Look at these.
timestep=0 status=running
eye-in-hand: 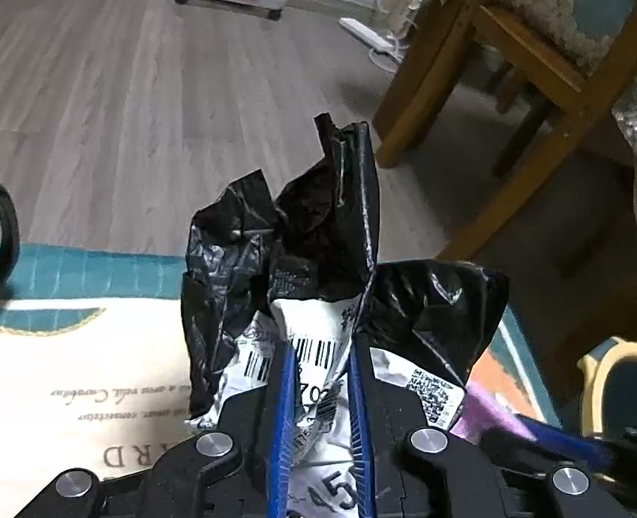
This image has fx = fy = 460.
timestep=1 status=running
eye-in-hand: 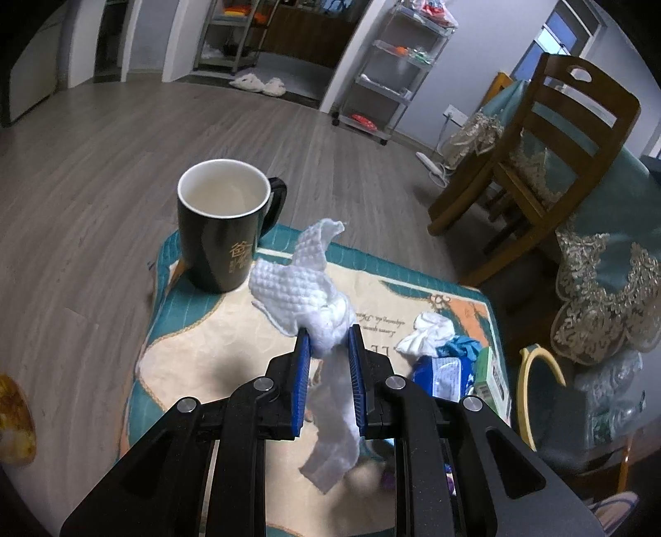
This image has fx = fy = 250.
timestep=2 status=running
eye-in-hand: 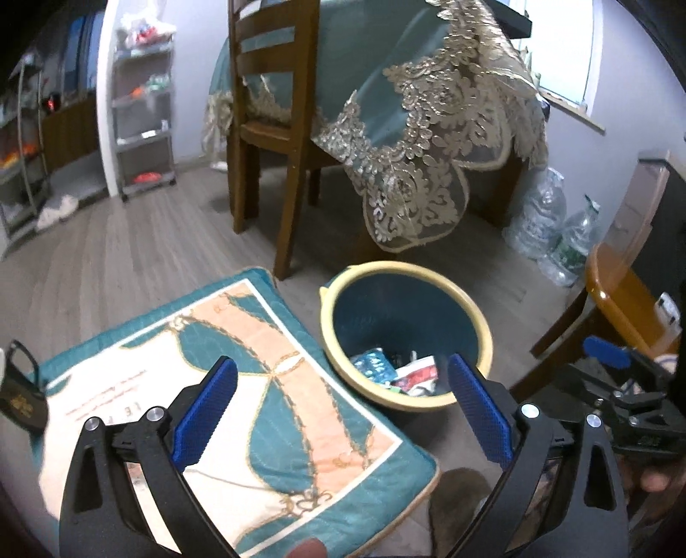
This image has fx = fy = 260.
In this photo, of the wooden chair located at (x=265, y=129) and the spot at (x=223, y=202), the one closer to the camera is the wooden chair located at (x=265, y=129).
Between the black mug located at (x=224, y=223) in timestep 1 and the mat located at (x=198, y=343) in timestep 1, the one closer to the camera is the black mug.
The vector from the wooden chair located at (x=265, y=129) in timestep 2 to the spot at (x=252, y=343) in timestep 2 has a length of 55.6 cm.
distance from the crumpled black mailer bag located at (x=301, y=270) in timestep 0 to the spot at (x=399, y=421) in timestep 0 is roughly 6.3 cm
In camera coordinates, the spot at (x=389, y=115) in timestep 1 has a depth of 130.3 cm.
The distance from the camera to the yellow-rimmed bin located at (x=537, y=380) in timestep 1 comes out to 35.1 cm.
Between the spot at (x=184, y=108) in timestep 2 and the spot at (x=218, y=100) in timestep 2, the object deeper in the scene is the spot at (x=184, y=108) in timestep 2.
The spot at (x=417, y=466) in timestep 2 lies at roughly 23.5 cm from the camera.
